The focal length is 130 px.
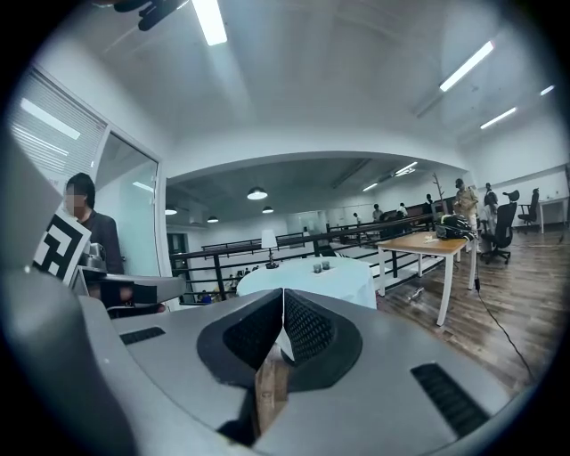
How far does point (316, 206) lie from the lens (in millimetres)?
6428

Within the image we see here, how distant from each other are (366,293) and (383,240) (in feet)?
5.055

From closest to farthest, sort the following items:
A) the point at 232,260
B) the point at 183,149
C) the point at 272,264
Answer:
the point at 272,264 → the point at 183,149 → the point at 232,260

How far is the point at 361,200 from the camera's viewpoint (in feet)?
18.891

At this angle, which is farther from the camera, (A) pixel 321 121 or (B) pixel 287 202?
(B) pixel 287 202

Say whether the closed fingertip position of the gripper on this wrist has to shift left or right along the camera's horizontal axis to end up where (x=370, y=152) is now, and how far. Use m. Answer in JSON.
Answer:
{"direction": "right", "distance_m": 1.338}

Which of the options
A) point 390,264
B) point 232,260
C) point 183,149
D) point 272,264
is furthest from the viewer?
point 232,260

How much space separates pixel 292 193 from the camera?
6.409 m

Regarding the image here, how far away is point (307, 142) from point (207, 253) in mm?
2034

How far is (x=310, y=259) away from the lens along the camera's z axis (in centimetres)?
140.7

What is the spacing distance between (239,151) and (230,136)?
325 millimetres

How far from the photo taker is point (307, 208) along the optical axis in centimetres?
641.3

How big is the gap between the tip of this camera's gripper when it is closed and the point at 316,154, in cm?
203.2

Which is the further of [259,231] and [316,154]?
[259,231]

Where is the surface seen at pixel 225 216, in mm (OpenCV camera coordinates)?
(-2852, -427, 6161)

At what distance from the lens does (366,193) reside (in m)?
5.717

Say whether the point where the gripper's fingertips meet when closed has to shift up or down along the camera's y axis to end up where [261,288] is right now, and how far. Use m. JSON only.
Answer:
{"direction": "down", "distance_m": 0.339}

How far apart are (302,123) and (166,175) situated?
2.179 meters

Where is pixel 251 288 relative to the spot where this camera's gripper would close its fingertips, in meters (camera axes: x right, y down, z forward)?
(-0.210, 0.349, 0.704)

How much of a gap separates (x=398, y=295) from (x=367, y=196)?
17.846 feet

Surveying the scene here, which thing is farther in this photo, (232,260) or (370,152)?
(232,260)

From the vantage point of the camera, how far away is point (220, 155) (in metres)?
1.643

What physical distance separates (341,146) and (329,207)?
16.041ft

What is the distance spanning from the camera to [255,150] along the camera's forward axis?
1.667m

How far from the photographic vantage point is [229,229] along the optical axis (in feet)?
20.215

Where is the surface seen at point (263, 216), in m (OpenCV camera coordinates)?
(-1.045, -0.421, 6.316)

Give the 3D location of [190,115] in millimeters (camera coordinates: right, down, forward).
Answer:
(-1632, -1898, 1634)
